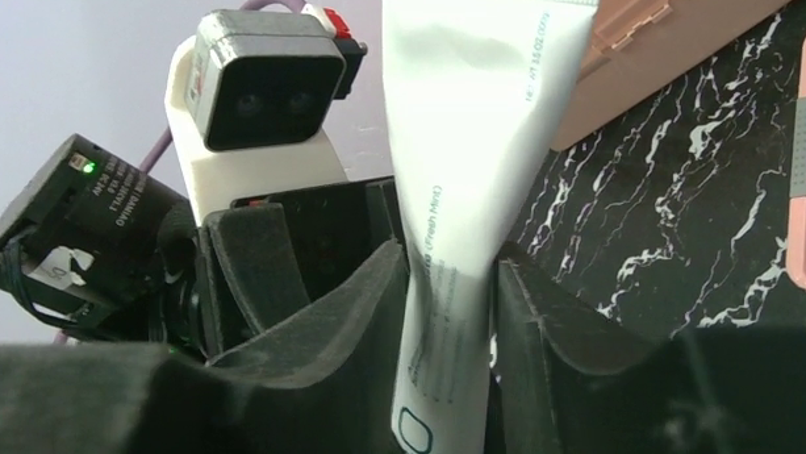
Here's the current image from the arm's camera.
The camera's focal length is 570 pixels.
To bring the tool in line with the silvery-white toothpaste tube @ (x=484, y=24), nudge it right.
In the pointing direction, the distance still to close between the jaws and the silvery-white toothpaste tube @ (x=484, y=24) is 0.022 m.
